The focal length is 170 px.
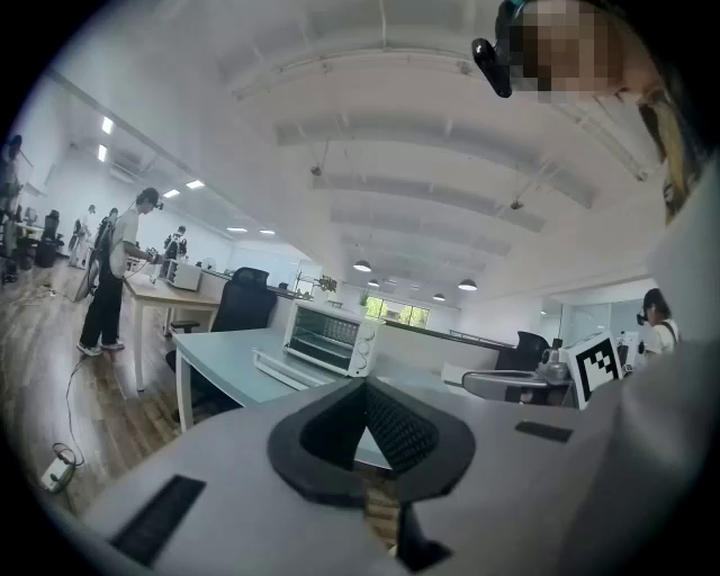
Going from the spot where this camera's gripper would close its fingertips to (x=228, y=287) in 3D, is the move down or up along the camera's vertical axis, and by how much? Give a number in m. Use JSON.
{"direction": "up", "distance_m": 0.099}

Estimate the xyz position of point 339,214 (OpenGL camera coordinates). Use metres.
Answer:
(-0.629, 2.133, -4.336)

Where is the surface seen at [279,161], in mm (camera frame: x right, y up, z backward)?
(-1536, 2444, -2504)

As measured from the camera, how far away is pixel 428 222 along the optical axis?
12.140 ft

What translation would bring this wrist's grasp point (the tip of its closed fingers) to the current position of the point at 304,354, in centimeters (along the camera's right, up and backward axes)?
(-26.8, -22.6, -60.5)

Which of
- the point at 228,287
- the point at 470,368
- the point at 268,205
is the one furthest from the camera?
the point at 268,205

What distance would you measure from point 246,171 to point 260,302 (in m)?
2.406

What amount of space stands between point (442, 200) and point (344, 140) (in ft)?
6.892

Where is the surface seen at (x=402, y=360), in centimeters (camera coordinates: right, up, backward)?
(26.6, -45.4, -107.8)

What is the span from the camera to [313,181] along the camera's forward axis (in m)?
3.405

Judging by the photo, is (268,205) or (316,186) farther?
(316,186)

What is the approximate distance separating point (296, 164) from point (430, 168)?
257.6 cm

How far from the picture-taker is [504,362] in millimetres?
844

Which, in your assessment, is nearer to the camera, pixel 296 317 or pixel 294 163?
pixel 296 317

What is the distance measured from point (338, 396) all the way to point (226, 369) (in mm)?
583

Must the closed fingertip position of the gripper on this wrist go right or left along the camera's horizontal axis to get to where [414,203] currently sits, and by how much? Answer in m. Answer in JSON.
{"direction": "right", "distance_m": 1.107}

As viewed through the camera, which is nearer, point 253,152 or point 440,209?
point 253,152

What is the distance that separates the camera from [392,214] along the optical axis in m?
3.859

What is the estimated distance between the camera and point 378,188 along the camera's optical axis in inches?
124.95

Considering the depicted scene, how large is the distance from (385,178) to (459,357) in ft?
10.910

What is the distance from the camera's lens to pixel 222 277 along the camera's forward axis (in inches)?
54.66

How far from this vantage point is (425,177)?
2.648 metres

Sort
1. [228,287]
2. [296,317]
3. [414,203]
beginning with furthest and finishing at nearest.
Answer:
[414,203] → [228,287] → [296,317]

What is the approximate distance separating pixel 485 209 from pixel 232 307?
4205mm

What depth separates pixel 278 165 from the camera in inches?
99.88

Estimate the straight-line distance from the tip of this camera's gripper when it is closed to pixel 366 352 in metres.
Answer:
0.566

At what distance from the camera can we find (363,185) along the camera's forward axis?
3.227m
